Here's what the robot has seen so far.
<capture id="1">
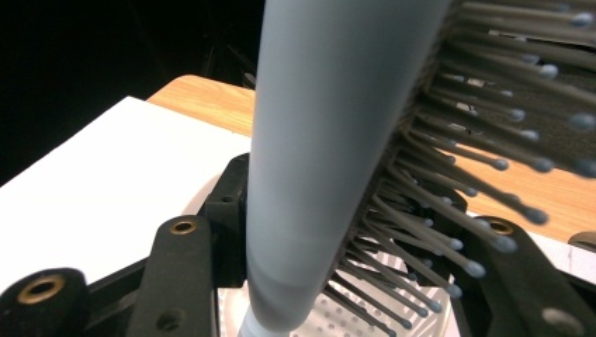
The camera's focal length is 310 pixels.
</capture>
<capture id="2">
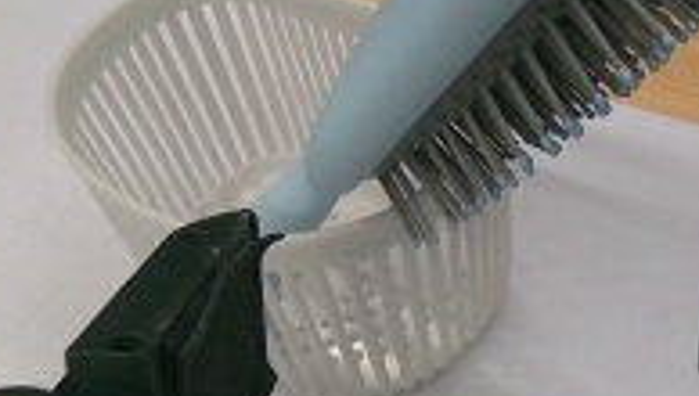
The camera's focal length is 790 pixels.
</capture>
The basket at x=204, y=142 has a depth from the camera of 29.7 centimetres.
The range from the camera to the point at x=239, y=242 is 9.6 centimetres.
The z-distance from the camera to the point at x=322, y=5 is 24.6 centimetres.
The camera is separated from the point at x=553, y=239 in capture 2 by 27.9 centimetres.
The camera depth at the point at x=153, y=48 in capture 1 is 116.9 centimetres.
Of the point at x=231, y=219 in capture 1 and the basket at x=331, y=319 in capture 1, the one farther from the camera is the basket at x=331, y=319 in capture 1.
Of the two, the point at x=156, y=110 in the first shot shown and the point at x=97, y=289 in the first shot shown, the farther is the point at x=156, y=110 in the first shot shown.
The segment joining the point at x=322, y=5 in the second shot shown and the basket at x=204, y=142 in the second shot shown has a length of 7.9 centimetres.
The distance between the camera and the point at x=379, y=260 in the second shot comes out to 18.8 centimetres.
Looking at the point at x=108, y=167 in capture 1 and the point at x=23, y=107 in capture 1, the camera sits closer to the point at x=108, y=167 in capture 1.
